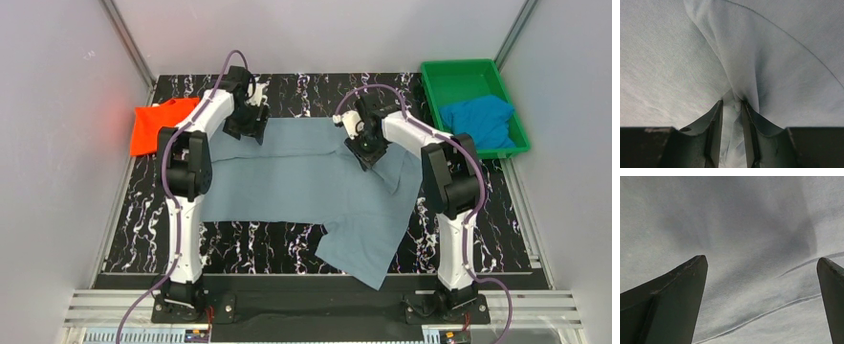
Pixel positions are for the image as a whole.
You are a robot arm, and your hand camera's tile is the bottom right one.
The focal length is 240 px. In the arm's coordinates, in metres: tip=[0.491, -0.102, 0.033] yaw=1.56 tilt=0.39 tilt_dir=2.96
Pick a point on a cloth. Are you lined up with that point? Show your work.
Cloth: pixel (770, 191)
Spot straight below the gripper: (760, 247)
Gap right in the picture ≈ 0.006 m
Gap up in the picture ≈ 0.040 m
Picture right, in the arm's axes = (cos(yaw), sin(yaw)) = (cos(1.56), sin(1.56)) = (0.011, 1.000)
Picture up, in the arm's axes = (-sin(yaw), cos(yaw)) = (-1.000, 0.011)
Move = gap right × picture right + gap up × picture up = 0.006 × (0.011, 1.000) + 0.040 × (-1.000, 0.011) = (-0.040, 0.006) m
Target = tip + move = (0.491, -0.102) + (-0.040, 0.006) = (0.451, -0.096) m
Distance to move = √((-0.040)² + 0.006²) = 0.040 m
Lined up (within 0.02 m)? 0.040 ≥ 0.02, so no
